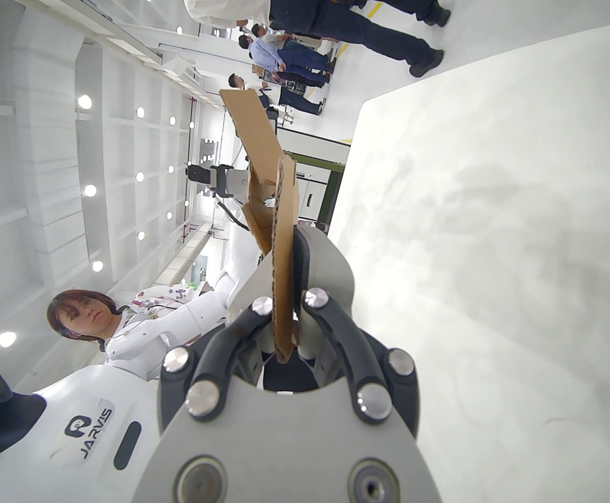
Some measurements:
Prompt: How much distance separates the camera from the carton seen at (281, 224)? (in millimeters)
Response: Roughly 102 millimeters.

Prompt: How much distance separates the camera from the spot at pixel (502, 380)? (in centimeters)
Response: Roughly 19.6 centimeters.

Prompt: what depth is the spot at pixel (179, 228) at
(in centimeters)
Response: Roughly 676.6 centimeters.

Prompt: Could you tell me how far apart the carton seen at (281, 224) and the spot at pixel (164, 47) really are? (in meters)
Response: Roughly 6.346 meters.

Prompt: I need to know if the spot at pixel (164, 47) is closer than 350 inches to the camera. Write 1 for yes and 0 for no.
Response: 1

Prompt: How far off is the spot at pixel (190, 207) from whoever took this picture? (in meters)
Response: Roughly 6.959 meters.

